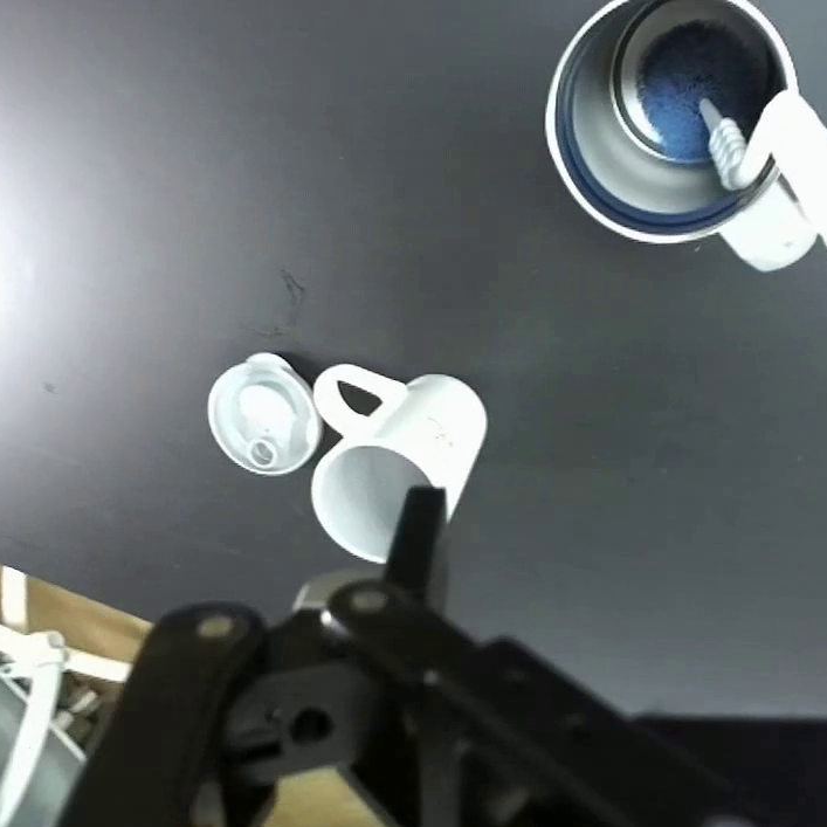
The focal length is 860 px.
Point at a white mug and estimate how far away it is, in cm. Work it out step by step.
Position in the image: (409, 446)
Endpoints: (322, 458), (469, 475)
Size in pixels = √((469 - 322)² + (475 - 458)²) = 148 px
Physical size ≈ 9.1 cm
Distance from the camera = focal length × physical size / size in pixels = 860 × 9.1 / 148 = 52.9 cm
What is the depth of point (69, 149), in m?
0.59
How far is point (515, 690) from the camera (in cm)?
9.0
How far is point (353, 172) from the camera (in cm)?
55.8
